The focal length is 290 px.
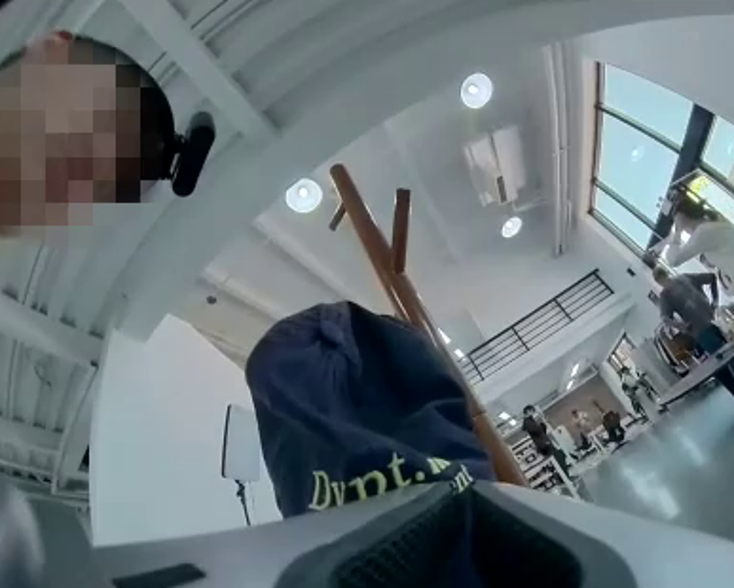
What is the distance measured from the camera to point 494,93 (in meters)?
4.054

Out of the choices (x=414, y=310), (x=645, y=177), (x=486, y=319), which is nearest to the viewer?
(x=414, y=310)

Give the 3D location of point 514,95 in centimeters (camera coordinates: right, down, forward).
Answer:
(222.2, -350.0, 406.9)

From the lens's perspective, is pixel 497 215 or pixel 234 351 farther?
pixel 234 351

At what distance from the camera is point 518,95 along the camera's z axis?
4060 mm

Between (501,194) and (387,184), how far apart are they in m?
2.118

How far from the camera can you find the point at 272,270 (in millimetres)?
6245

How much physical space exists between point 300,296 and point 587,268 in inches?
275.86

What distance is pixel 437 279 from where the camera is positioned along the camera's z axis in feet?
21.983

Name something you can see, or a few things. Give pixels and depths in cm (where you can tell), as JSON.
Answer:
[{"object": "rack pole", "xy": [404, 298], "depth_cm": 34.5}, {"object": "cap", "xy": [346, 406]}]

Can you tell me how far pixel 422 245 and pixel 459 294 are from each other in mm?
1664

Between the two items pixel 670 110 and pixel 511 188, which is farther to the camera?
pixel 511 188

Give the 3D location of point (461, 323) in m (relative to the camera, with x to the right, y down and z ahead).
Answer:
(2.360, 0.712, 6.934)

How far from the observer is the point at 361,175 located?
16.232 feet

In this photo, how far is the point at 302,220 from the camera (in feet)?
18.273

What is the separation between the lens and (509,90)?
3.993 meters

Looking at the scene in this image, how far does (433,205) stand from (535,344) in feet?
12.521

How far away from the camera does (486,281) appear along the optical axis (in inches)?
262.10
